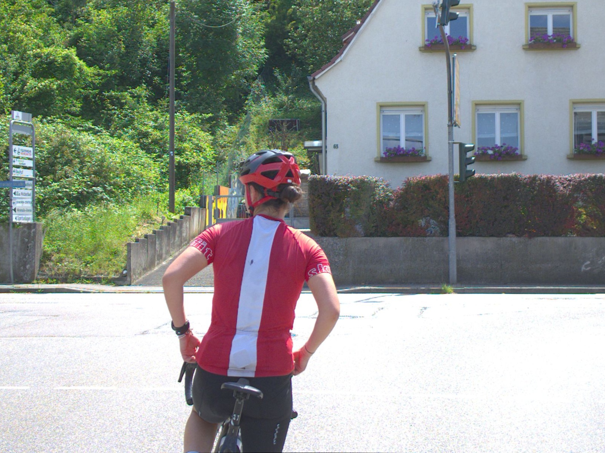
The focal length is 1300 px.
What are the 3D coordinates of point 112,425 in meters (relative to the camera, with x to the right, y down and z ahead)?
(-1.31, 1.37, 8.95)

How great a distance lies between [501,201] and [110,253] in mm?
9439

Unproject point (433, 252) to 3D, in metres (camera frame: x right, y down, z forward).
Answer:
(2.99, 0.59, 29.61)

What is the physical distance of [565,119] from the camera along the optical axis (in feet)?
114

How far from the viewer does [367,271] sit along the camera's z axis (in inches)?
1170

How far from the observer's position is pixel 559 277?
29.2 meters

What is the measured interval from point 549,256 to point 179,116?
22.1 metres

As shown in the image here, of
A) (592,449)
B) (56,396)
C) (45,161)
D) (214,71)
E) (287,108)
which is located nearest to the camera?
(592,449)

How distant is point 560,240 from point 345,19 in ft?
104

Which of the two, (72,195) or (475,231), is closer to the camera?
(475,231)

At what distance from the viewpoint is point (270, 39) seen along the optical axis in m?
62.8

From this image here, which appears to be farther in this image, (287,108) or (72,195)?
(287,108)

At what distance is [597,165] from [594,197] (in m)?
5.53

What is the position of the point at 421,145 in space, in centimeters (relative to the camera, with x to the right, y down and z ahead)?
(354, -240, 3873)

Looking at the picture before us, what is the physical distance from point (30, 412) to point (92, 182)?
84.9ft

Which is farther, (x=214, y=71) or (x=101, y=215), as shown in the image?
(x=214, y=71)

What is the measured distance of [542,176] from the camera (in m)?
29.4

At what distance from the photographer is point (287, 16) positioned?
63984 mm

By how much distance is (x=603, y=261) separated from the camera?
95.7 ft

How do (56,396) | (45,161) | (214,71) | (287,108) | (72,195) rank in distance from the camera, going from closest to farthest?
(56,396), (45,161), (72,195), (214,71), (287,108)

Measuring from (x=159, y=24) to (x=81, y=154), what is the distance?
22323mm

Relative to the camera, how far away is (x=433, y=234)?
2969cm

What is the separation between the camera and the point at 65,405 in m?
9.89
